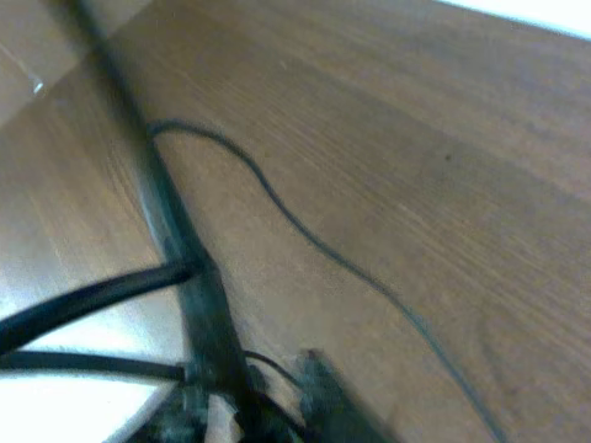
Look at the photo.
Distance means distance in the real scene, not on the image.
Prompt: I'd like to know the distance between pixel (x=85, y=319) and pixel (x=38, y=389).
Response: They're about 7.7 centimetres apart.

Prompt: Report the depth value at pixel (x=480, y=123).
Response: About 37.3 centimetres from the camera.

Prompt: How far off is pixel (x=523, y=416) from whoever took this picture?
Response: I'd say 25.7 centimetres.

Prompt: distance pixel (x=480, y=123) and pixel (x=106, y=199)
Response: Straight line: 41.5 centimetres.

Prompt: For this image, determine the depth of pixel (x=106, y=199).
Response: 47.3 centimetres.

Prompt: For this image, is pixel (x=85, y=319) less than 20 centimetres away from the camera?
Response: No.

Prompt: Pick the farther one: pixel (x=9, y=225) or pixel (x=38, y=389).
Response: Pixel (x=9, y=225) sits farther back.

